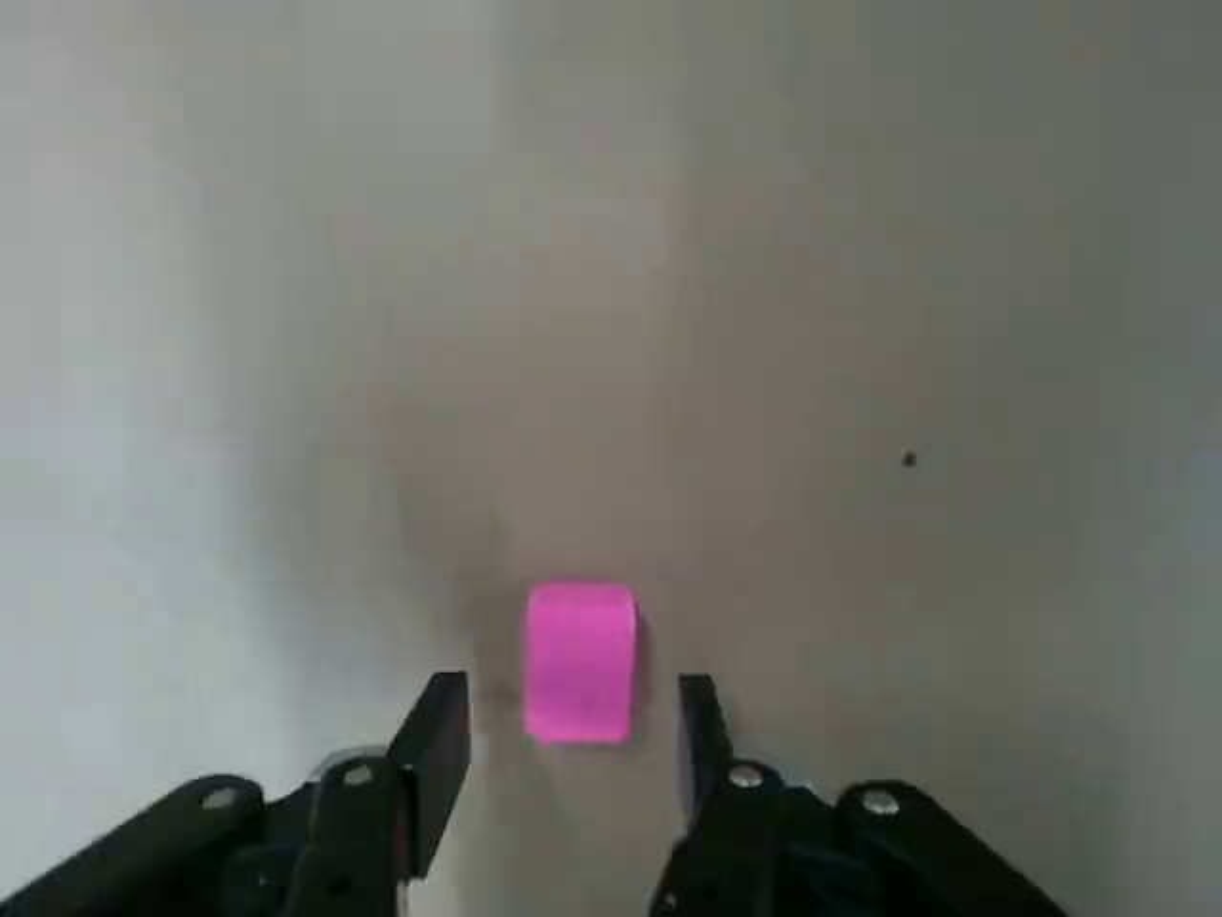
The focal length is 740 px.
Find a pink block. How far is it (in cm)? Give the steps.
Pixel: (579, 621)
Opposite edges: (580, 583), (580, 742)
Span in pixels = 742 - 583 = 159 px
Actual span ≈ 3.5 cm
Depth = focal length × actual span / span in pixels = 740 × 3.5 / 159 = 16.3 cm
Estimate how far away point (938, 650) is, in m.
0.173
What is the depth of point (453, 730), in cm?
13.6
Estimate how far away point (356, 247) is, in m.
0.153
